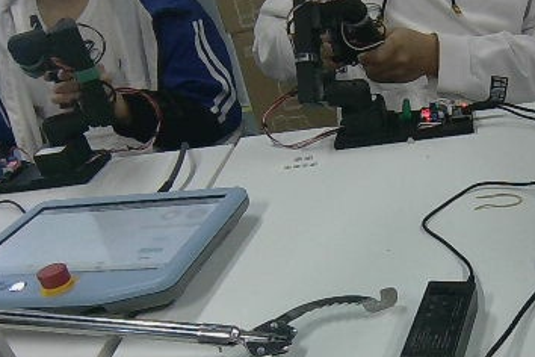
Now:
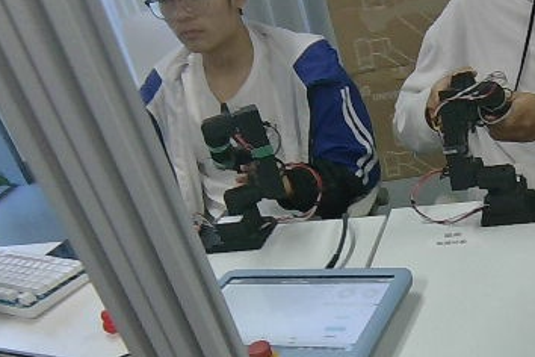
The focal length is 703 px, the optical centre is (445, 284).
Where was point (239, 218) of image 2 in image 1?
[61, 149]
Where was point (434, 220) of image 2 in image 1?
[284, 144]
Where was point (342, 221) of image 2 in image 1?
[181, 150]
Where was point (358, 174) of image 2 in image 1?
[214, 111]
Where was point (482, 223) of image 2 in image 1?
[336, 145]
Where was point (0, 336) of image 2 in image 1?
out of view
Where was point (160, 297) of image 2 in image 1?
out of view
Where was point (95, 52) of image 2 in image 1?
out of view
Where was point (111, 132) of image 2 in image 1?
out of view
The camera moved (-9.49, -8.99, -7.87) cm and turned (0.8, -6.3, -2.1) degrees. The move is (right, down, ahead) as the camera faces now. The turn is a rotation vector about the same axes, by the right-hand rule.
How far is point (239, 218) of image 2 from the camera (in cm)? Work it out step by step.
Match in image 1: (61, 149)
Lens distortion: small
Without the rotation = (61, 149) rotated by (-0.8, 6.3, 2.1) degrees = (161, 154)
Parallax in x = 161 - 239 = -78 px
Pixels from centre = 161 - 445 = -284 px
Depth = (focal length * move right - pixels from centre * move ahead) / parallax = (703 * (-9.49) - (-284) * (-7.87)) / (-78) = (-6671.47 - 2235.08) / (-78) = -8906.55 / (-78) = 114.2 cm
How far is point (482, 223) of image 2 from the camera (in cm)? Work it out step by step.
Match in image 1: (336, 145)
Lens distortion: small
Without the rotation = (336, 145) rotated by (-0.8, 6.3, 2.1) degrees = (419, 154)
Parallax in y = 154 - 223 = -69 px
Pixels from centre = 154 - 284 = -130 px
Depth = (focal length * move down - pixels from centre * move ahead) / parallax = (703 * (-8.99) - (-130) * (-7.87)) / (-69) = (-6319.97 - 1023.1) / (-69) = -7343.07 / (-69) = 106.4 cm
